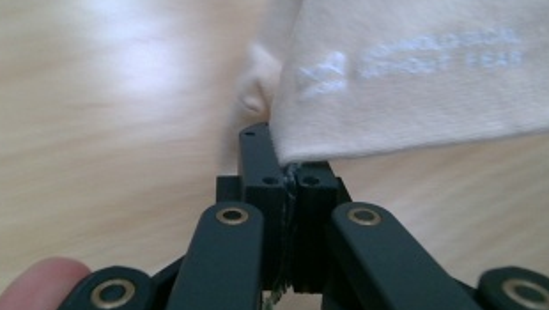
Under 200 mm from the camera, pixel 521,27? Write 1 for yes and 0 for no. 1
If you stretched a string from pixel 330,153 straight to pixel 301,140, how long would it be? 9 mm
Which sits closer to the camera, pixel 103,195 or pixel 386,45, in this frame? pixel 386,45
